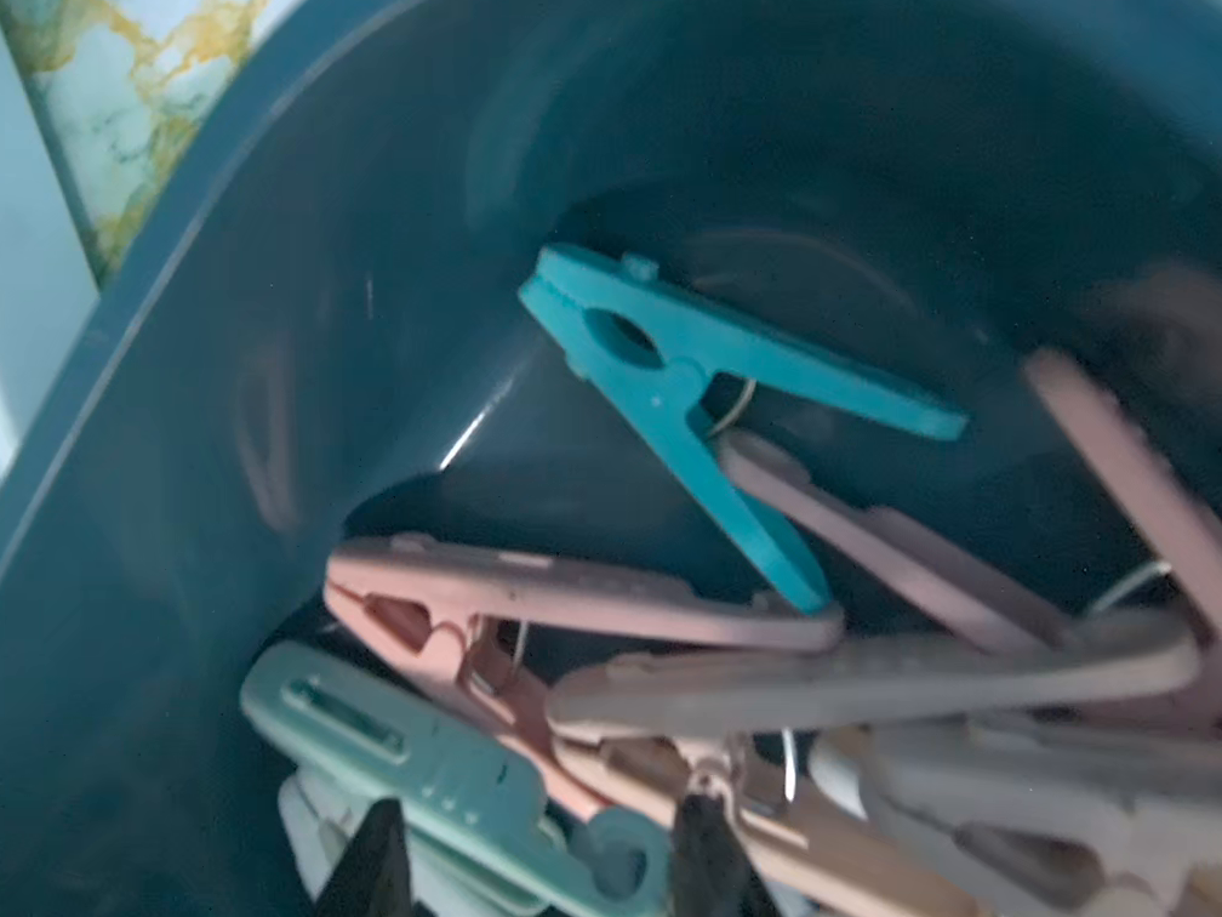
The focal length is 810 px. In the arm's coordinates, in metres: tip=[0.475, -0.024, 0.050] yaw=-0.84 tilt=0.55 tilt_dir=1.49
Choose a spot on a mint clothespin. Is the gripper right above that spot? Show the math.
Mint clothespin: at (428, 773)
Where the gripper would land: (573, 764)
Offset right in the picture: about -0.020 m
Offset up in the picture: about -0.002 m
Picture right, in the arm's axes = (cos(yaw), sin(yaw)) = (cos(-0.84), sin(-0.84)) = (0.667, -0.745)
Picture up, in the arm's axes = (-sin(yaw), cos(yaw)) = (0.745, 0.667)
Move = offset right * picture right + offset up * picture up = -0.020 * (0.667, -0.745) + (-0.002) * (0.745, 0.667) = (-0.015, 0.014) m
Target = tip + move = (0.475, -0.024) + (-0.015, 0.014) = (0.460, -0.010) m
Length of the move = sqrt((-0.015)^2 + 0.014^2) = 0.021 m
Lined up (within 0.02 m)? 0.021 >= 0.02, so no
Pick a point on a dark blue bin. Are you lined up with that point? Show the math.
Dark blue bin: at (86, 553)
Where the gripper would land: (573, 764)
Offset right in the picture: about -0.042 m
Offset up in the picture: about 0.032 m
Picture right, in the arm's axes = (cos(yaw), sin(yaw)) = (cos(-0.84), sin(-0.84)) = (0.667, -0.745)
Picture up, in the arm's axes = (-sin(yaw), cos(yaw)) = (0.745, 0.667)
Move = offset right * picture right + offset up * picture up = -0.042 * (0.667, -0.745) + 0.032 * (0.745, 0.667) = (-0.004, 0.053) m
Target = tip + move = (0.475, -0.024) + (-0.004, 0.053) = (0.471, 0.029) m
Length of the move = sqrt((-0.004)^2 + 0.053^2) = 0.053 m
Lined up (within 0.02 m)? 0.053 >= 0.02, so no
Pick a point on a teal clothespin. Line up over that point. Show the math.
Teal clothespin: at (680, 402)
Where the gripper would land: (573, 764)
Offset right in the picture: about 0.014 m
Offset up in the picture: about 0.047 m
Picture right, in the arm's axes = (cos(yaw), sin(yaw)) = (cos(-0.84), sin(-0.84)) = (0.667, -0.745)
Picture up, in the arm's axes = (-sin(yaw), cos(yaw)) = (0.745, 0.667)
Move = offset right * picture right + offset up * picture up = 0.014 * (0.667, -0.745) + 0.047 * (0.745, 0.667) = (0.044, 0.021) m
Target = tip + move = (0.475, -0.024) + (0.044, 0.021) = (0.519, -0.003) m
Length of the move = sqrt(0.044^2 + 0.021^2) = 0.049 m
Lined up already (within 0.02 m)? 0.049 >= 0.02, so no
